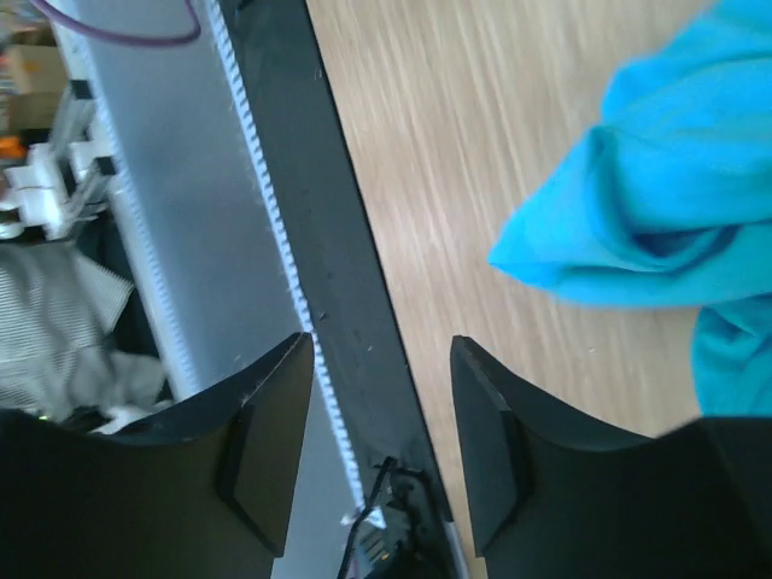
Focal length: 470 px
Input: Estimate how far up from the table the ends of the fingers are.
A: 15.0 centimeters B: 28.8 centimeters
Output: A
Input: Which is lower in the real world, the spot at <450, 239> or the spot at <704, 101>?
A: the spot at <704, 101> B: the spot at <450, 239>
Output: B
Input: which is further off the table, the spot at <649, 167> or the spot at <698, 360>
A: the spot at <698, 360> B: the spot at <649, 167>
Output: B
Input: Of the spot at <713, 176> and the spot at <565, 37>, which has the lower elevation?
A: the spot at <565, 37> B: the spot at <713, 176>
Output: A
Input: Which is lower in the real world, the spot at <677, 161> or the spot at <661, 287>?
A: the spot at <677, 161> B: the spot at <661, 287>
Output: B
